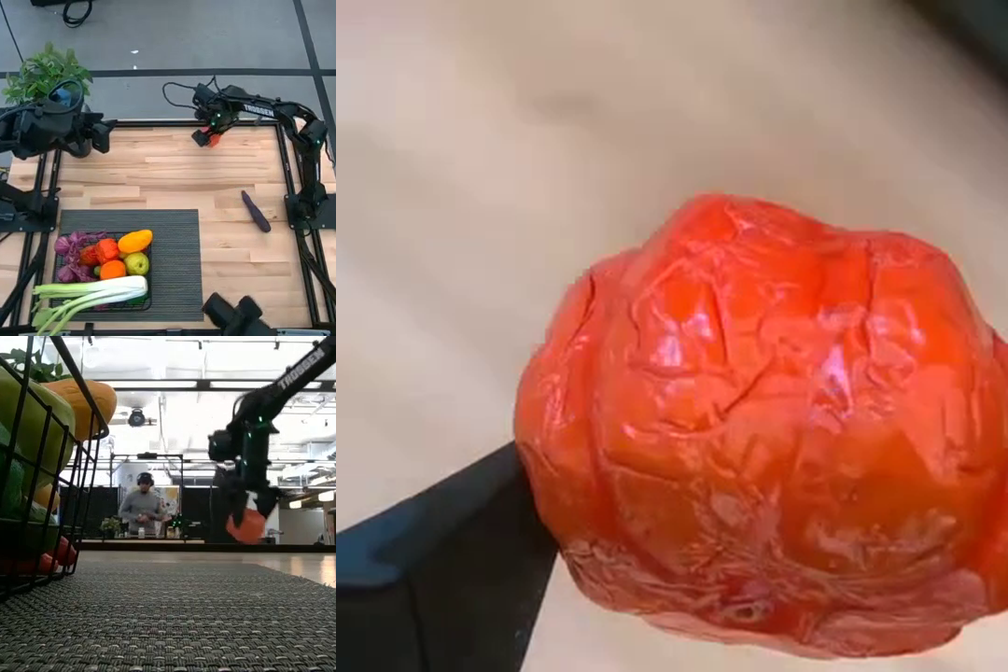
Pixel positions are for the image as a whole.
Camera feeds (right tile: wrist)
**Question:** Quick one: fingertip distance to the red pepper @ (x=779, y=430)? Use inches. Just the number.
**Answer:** 1.7

